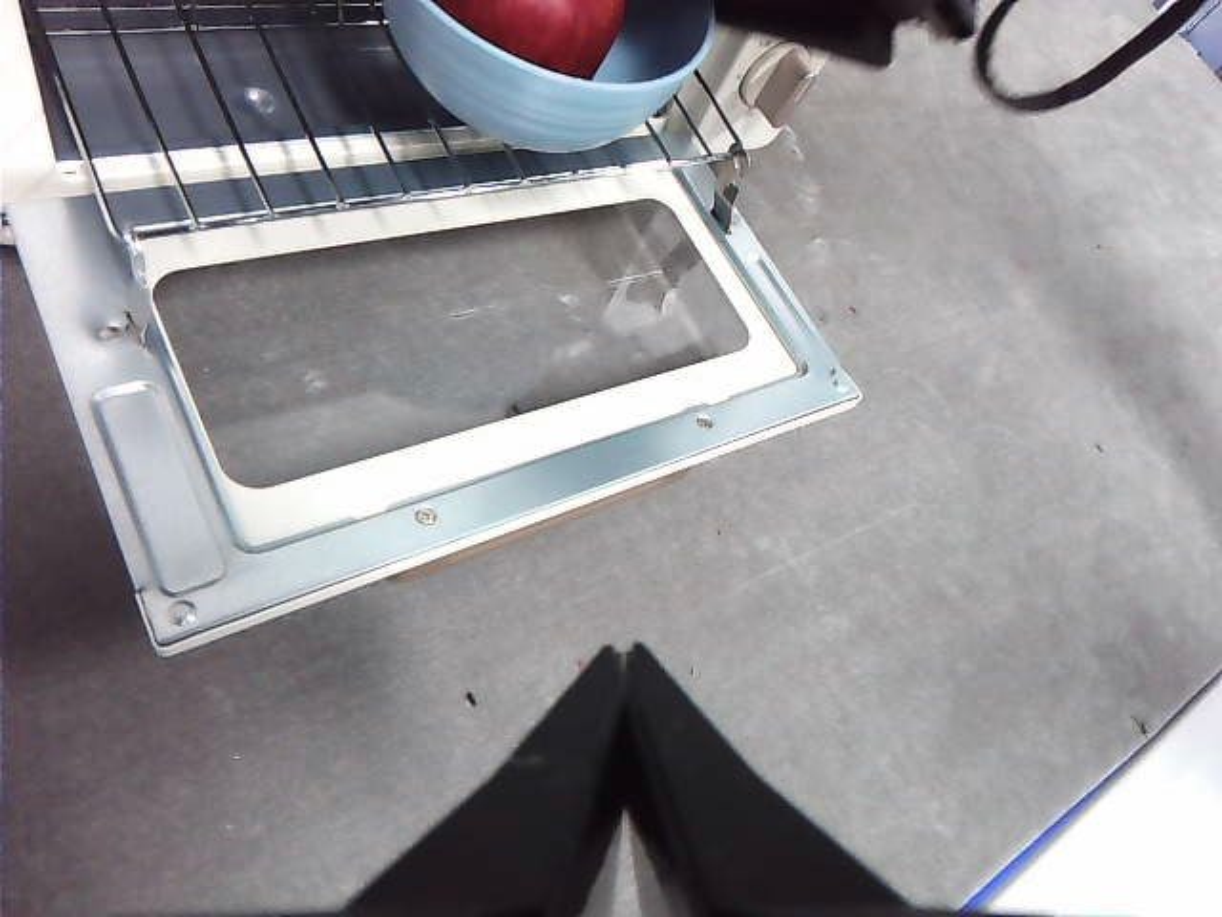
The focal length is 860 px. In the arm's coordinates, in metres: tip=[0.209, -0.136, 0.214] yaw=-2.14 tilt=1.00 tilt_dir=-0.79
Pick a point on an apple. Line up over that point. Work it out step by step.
Apple: at (566, 37)
Where the gripper would land: (432, 892)
Error right in the image ≈ -0.004 m
Error up in the image ≈ 0.244 m
Image right, in the arm's axes = (cos(yaw), sin(yaw)) = (cos(-2.14), sin(-2.14)) = (-0.539, -0.842)
Image up, in the arm's axes = (-sin(yaw), cos(yaw)) = (0.842, -0.539)
Move = error right × image right + error up × image up = -0.004 × (-0.539, -0.842) + 0.244 × (0.842, -0.539) = (0.208, -0.128) m
Target = tip + move = (0.209, -0.136) + (0.208, -0.128) = (0.417, -0.264) m
Distance to move = √(0.208² + (-0.128)²) = 0.244 m
Lined up before the move (within 0.02 m)? 0.244 ≥ 0.02, so no
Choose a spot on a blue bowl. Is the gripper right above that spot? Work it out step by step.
Blue bowl: at (516, 100)
Where the gripper would land: (432, 892)
Error right in the image ≈ -0.019 m (measured in the arm's xy plane; from this camera angle, the point appears right of the landing spot)
Error up in the image ≈ 0.205 m
Image right, in the arm's axes = (cos(yaw), sin(yaw)) = (cos(-2.14), sin(-2.14)) = (-0.539, -0.842)
Image up, in the arm's axes = (-sin(yaw), cos(yaw)) = (0.842, -0.539)
Move = error right × image right + error up × image up = -0.019 × (-0.539, -0.842) + 0.205 × (0.842, -0.539) = (0.183, -0.094) m
Target = tip + move = (0.209, -0.136) + (0.183, -0.094) = (0.392, -0.230) m
Distance to move = √(0.183² + (-0.094)²) = 0.206 m
Lined up (within 0.02 m)? 0.206 ≥ 0.02, so no
